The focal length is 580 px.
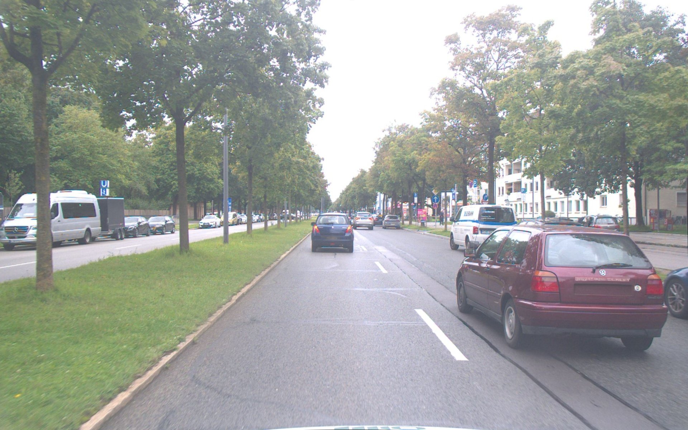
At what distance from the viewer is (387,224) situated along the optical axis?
6070 cm

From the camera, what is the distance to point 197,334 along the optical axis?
22.6ft

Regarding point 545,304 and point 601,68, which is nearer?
point 545,304

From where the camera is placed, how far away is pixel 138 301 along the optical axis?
835cm

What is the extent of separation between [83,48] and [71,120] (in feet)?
217

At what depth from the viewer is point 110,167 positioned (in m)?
69.2

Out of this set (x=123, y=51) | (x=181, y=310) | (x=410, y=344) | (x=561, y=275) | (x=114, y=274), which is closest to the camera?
(x=561, y=275)

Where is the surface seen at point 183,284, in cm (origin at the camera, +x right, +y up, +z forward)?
(-303, -127, 1053)

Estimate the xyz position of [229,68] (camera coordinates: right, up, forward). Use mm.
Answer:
(-2793, 3177, 13454)

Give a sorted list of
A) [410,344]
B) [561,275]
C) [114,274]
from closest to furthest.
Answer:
[561,275]
[410,344]
[114,274]

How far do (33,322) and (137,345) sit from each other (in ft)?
6.69

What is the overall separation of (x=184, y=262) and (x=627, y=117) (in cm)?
1221

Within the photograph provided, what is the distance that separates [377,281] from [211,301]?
5381 millimetres

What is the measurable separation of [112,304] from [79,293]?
0.66 metres

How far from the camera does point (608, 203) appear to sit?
63.1 meters

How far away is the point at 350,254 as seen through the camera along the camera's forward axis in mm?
21687

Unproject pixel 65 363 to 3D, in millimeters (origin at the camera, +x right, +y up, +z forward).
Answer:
(-2453, -1251, 4998)

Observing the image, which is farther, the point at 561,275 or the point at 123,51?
the point at 123,51

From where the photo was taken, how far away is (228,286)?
1047 centimetres

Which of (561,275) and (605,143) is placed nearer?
(561,275)

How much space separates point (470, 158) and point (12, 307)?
104ft

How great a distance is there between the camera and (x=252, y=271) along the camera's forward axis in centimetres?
1322

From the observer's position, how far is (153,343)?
19.4 ft
